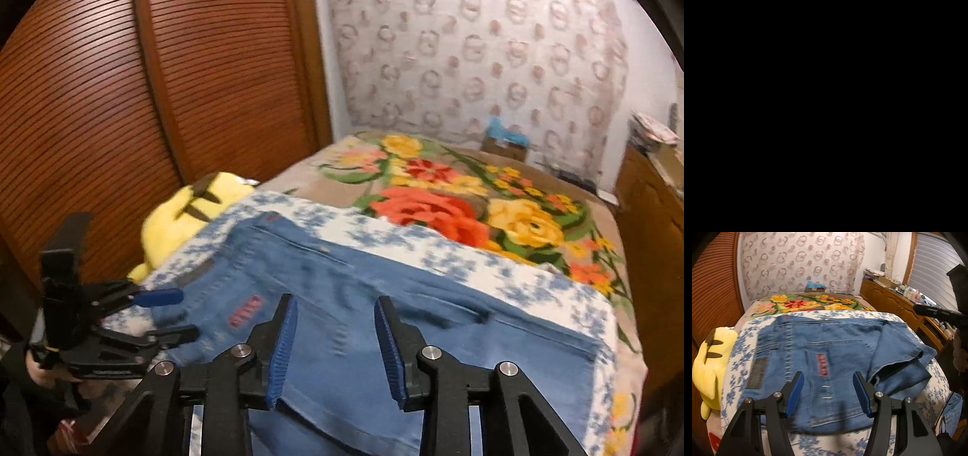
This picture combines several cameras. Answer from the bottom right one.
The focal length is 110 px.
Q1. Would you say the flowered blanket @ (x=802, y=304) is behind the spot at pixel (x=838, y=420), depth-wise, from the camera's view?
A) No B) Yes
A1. B

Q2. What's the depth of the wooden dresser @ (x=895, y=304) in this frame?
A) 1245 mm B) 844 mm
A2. A

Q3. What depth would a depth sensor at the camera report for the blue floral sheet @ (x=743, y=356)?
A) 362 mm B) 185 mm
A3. B

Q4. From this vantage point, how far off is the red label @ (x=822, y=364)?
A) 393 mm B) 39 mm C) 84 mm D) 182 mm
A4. D

